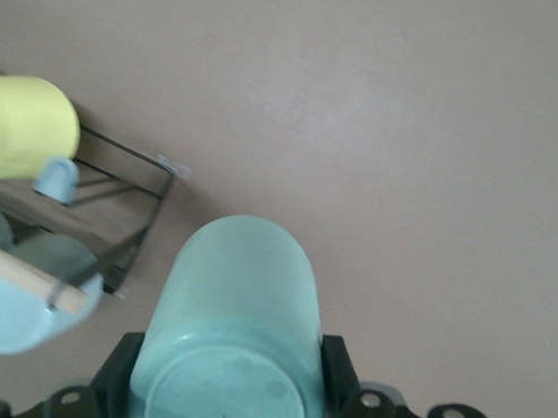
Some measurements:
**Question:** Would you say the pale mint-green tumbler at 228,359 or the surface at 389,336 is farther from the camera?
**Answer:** the surface at 389,336

